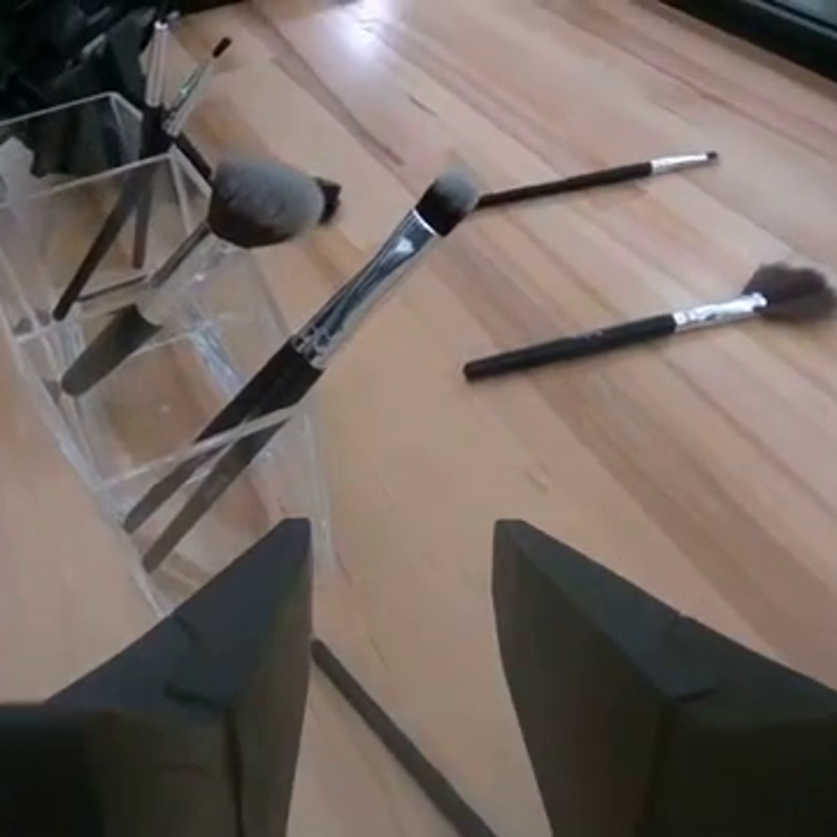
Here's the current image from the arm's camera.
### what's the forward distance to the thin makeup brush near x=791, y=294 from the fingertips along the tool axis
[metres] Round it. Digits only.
0.20

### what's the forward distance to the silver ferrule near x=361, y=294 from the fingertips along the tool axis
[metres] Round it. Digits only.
0.04

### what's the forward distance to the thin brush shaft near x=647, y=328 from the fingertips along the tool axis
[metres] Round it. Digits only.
0.18

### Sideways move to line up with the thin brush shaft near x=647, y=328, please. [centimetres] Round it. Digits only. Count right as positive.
+11

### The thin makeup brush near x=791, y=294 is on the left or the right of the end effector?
right

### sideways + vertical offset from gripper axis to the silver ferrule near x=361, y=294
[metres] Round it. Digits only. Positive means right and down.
[-0.01, -0.03]

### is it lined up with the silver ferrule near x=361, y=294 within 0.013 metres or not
no

